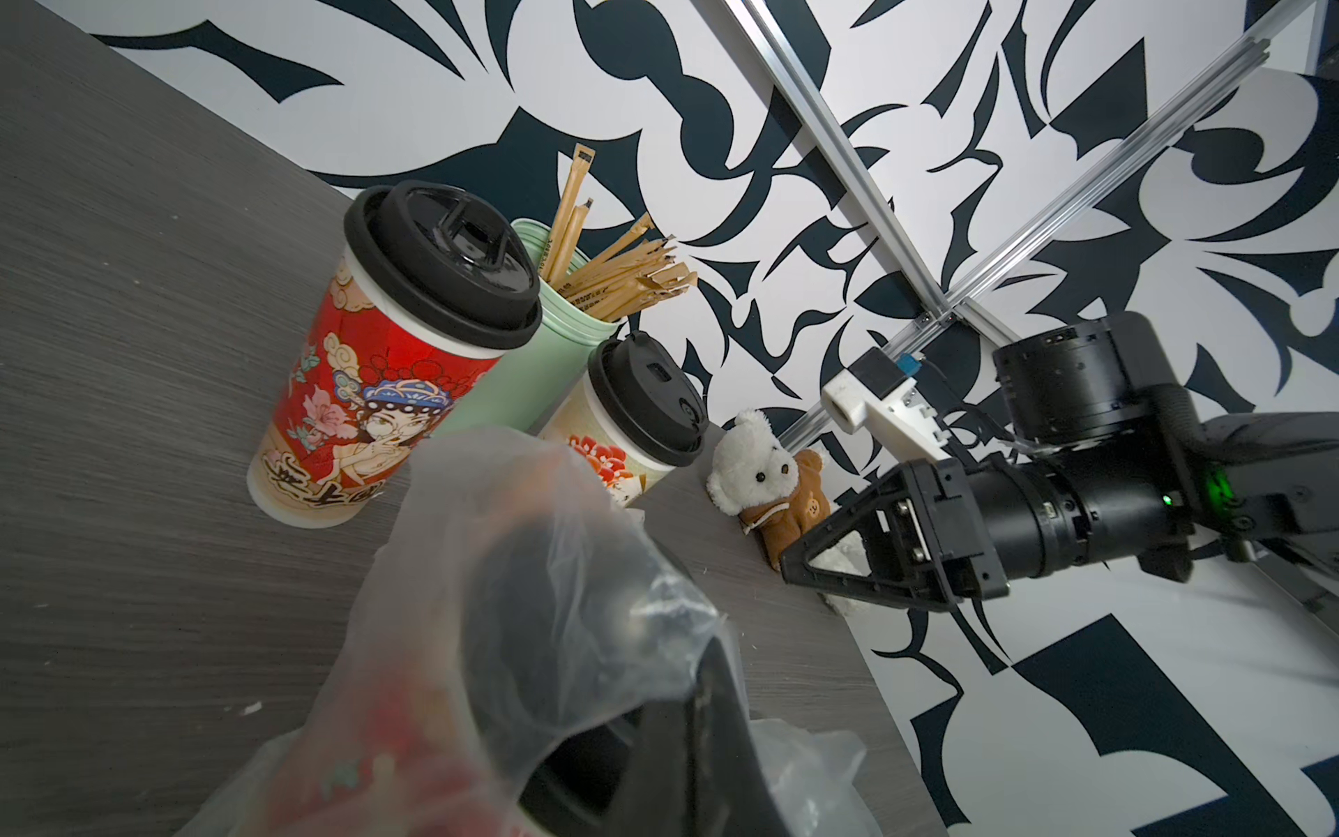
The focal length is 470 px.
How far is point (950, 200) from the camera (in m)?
0.722
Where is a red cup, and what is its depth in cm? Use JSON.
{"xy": [429, 303], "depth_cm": 18.5}
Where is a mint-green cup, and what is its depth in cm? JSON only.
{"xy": [537, 370], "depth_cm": 34.4}
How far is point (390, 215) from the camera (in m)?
0.187
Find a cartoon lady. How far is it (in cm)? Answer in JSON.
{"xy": [406, 408], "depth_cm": 22.0}
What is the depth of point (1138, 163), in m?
0.729
